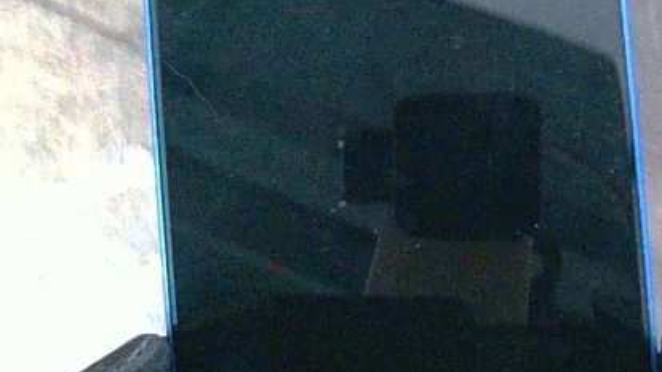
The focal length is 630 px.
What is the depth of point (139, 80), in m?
0.101
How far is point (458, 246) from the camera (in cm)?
8.9
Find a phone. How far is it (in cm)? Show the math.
Location: (406, 280)
Edges: (160, 215), (640, 181)
Apparent span = √((640 − 160)² + (215 − 181)²) = 481 px
True span ≈ 7.0 cm
Depth = focal length × true span ÷ apparent span = 630 × 7.0 ÷ 481 = 9.2 cm
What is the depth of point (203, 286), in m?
0.091
